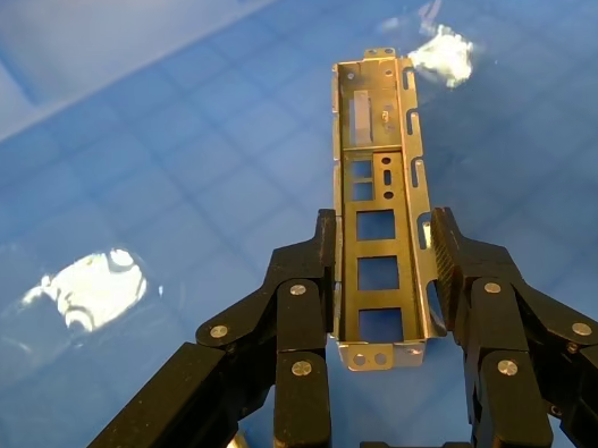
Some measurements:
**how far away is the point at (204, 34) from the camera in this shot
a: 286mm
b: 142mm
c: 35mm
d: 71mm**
a: 286mm

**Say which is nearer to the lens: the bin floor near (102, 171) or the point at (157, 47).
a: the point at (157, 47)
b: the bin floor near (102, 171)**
b: the bin floor near (102, 171)

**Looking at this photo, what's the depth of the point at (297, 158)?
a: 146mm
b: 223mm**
b: 223mm

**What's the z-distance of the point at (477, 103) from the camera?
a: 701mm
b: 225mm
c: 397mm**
b: 225mm

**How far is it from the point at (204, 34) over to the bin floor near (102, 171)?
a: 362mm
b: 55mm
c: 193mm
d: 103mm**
d: 103mm

